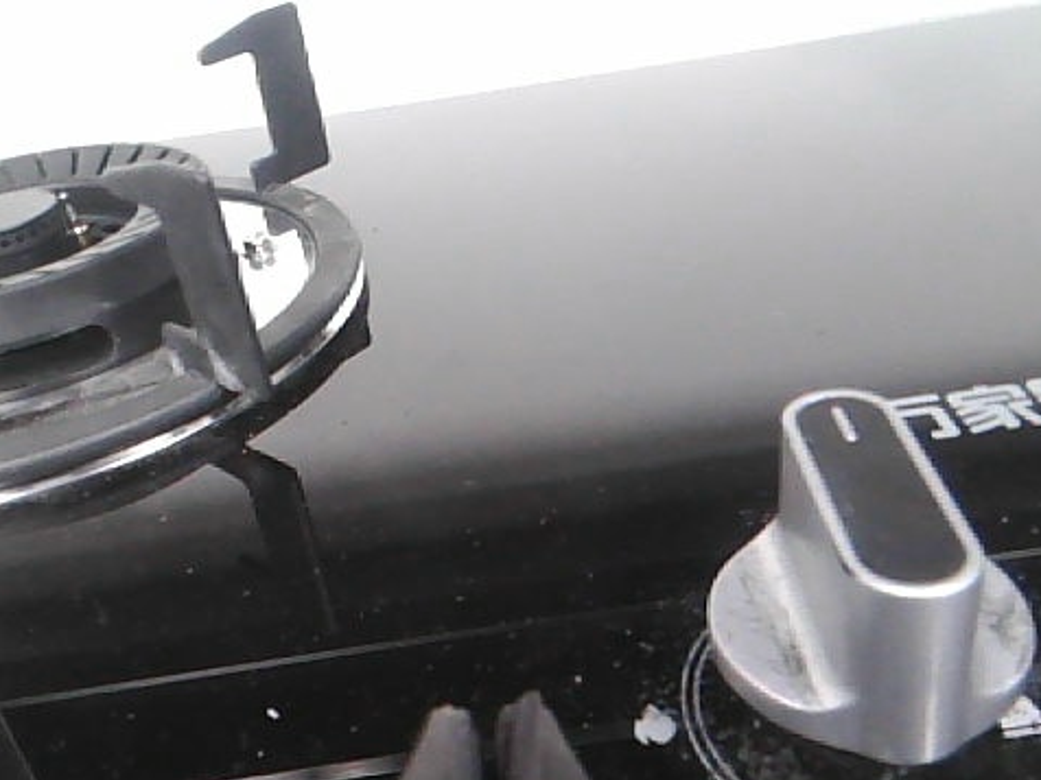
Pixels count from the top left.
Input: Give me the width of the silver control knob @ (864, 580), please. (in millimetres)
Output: 37 mm
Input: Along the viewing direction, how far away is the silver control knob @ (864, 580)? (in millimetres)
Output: 128 mm
